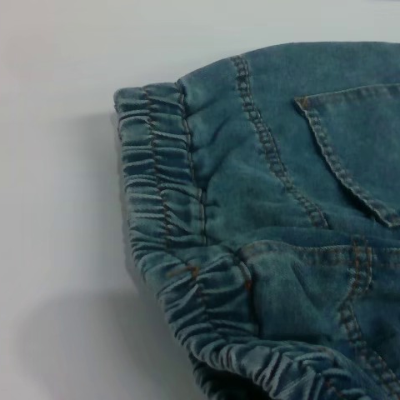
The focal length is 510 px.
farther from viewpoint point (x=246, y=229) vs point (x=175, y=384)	point (x=246, y=229)
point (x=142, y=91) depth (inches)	11
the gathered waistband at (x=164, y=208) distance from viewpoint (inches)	11
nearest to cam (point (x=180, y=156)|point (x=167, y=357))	point (x=167, y=357)
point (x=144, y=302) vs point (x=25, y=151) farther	point (x=25, y=151)
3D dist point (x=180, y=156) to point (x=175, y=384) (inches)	5
